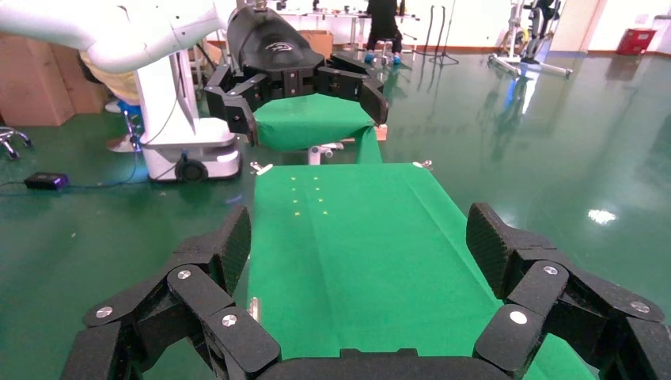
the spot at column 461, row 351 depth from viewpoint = 0.6 m.
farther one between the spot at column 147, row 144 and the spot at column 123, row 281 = The spot at column 147, row 144.
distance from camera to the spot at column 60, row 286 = 1.4 m.
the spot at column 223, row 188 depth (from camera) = 2.0 m.
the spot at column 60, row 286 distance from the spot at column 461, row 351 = 1.6 m.
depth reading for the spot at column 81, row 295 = 1.3 m.
